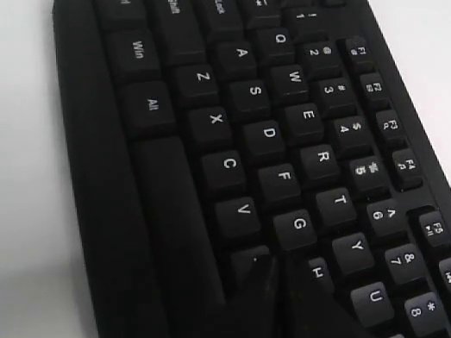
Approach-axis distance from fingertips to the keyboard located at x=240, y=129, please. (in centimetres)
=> 6.2 centimetres from the fingertips.
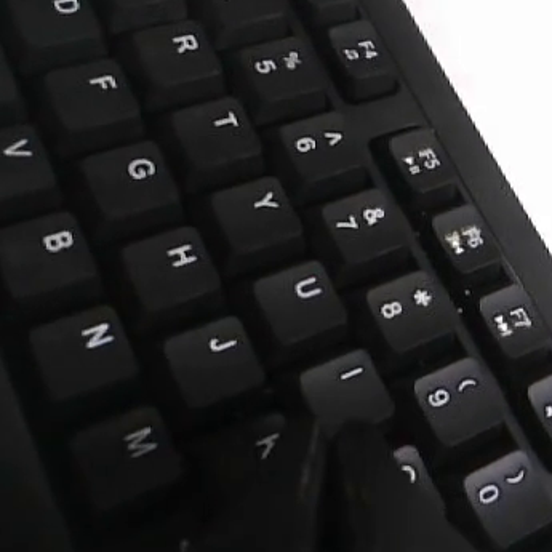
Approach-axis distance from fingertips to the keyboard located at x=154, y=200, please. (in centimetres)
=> 4.2 centimetres from the fingertips.
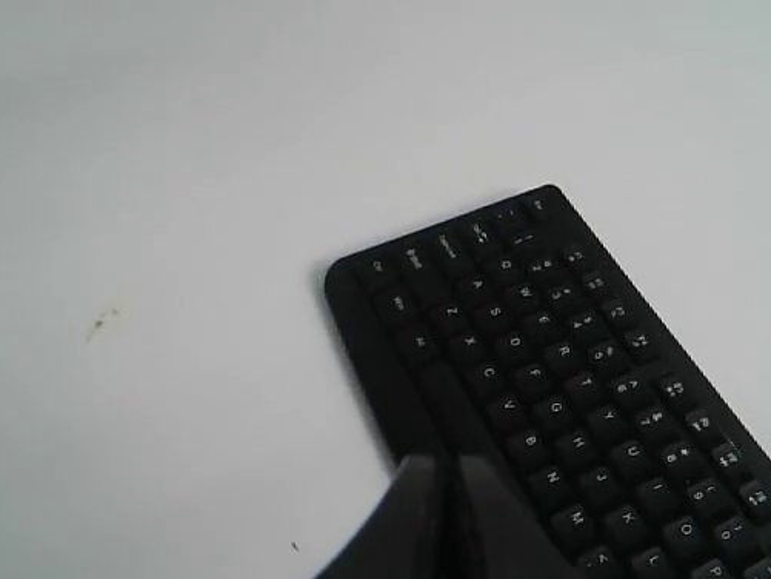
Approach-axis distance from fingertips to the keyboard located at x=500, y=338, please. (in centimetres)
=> 23.8 centimetres from the fingertips.
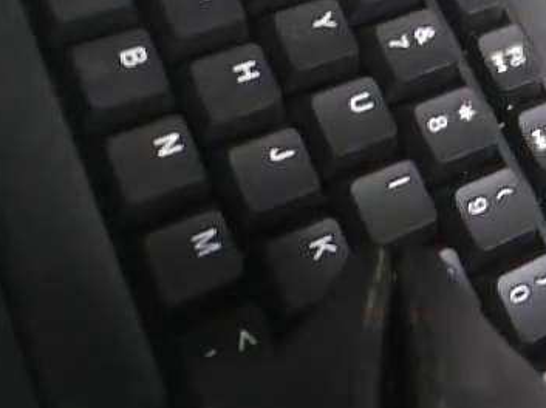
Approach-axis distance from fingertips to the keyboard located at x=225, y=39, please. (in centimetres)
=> 5.0 centimetres from the fingertips.
